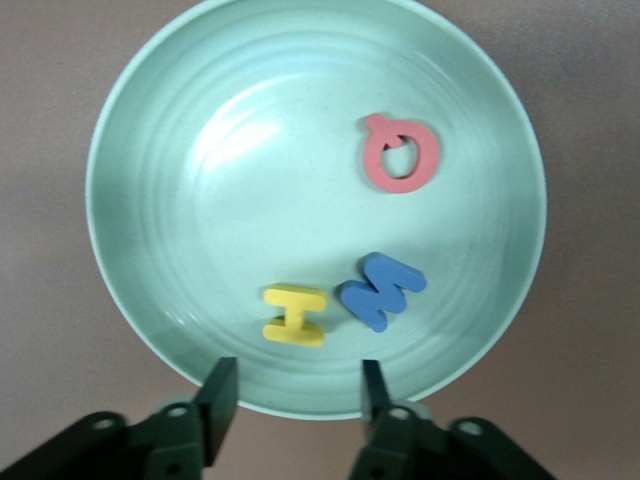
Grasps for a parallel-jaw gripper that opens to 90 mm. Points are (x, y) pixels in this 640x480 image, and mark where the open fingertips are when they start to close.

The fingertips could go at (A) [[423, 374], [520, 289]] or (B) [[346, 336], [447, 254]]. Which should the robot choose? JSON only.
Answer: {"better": "B", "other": "misses"}

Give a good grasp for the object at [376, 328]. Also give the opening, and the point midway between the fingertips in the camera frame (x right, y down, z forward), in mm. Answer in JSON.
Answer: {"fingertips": [[340, 332], [435, 242]], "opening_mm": 70, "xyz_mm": [32, 24, 199]}

